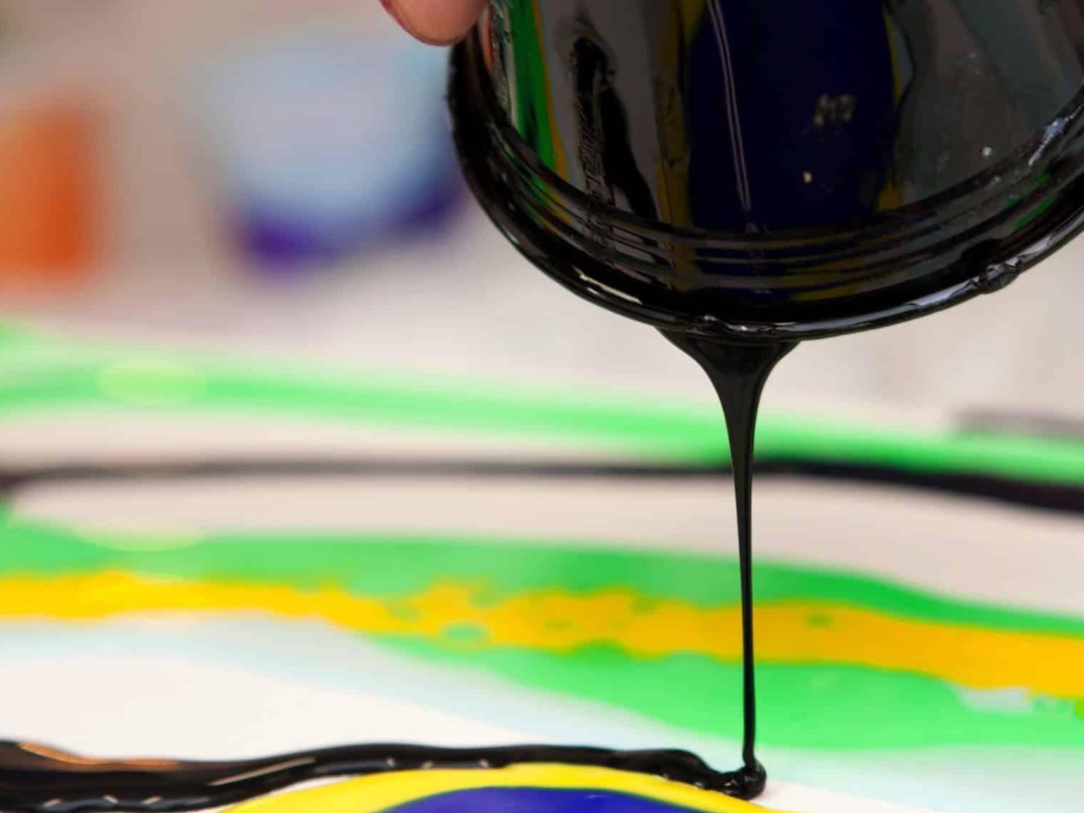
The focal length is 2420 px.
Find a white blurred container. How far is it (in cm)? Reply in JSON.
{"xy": [327, 143], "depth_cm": 73.9}
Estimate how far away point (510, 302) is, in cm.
70.8
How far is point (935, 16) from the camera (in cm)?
43.8
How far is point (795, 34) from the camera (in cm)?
43.6
